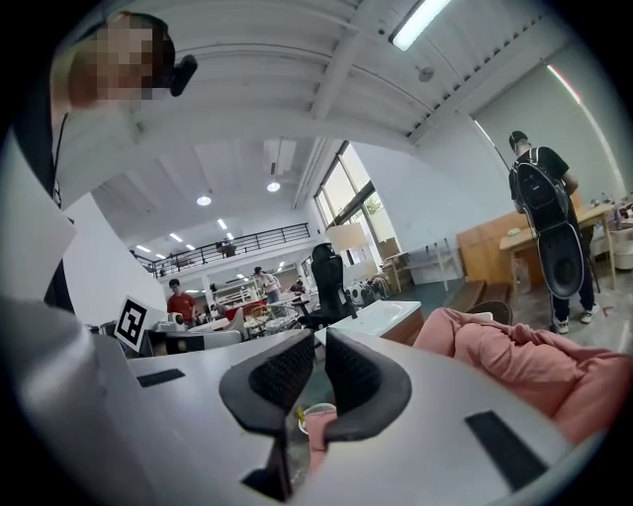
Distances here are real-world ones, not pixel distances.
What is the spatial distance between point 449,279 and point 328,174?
17.373 ft

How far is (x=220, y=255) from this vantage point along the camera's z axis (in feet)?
20.480

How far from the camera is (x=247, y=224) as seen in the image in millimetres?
6313

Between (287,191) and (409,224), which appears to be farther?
(287,191)

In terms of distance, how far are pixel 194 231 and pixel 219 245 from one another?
4.591ft

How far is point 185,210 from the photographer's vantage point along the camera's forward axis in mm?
5045

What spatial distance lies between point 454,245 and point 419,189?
1.209 meters

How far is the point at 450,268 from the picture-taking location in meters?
2.086

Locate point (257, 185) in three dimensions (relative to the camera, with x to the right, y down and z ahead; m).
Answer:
(-2.753, -3.047, 5.839)

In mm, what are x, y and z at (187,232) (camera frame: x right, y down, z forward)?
(-6215, -1063, 5546)

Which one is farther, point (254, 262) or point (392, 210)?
point (254, 262)

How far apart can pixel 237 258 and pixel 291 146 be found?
4.943m

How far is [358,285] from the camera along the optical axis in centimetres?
302.8

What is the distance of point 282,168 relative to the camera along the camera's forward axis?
5240mm

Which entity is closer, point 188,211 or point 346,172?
point 346,172

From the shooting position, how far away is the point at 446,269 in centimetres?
215.3

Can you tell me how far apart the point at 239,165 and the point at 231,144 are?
3.095 ft

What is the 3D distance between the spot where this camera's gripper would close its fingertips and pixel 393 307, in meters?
1.044

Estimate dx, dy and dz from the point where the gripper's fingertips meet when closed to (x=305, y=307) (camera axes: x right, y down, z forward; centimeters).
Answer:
(-16.7, 51.0, 144.5)

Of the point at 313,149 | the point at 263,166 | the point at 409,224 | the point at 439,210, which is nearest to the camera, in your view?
the point at 439,210

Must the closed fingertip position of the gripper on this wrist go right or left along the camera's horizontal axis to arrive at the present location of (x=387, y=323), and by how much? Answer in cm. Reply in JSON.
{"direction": "right", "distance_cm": 38.0}

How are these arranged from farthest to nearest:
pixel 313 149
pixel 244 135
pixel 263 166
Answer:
pixel 263 166
pixel 313 149
pixel 244 135

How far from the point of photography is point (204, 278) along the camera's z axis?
5.473 meters

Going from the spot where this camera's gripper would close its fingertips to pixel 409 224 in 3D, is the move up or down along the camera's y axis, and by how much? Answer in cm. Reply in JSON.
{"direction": "up", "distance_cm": 69.1}

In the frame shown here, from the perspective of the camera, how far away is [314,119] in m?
1.368

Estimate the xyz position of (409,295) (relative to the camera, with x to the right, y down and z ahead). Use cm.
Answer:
(156.9, 71.7, 238.0)

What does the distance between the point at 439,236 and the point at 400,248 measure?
3.413 ft
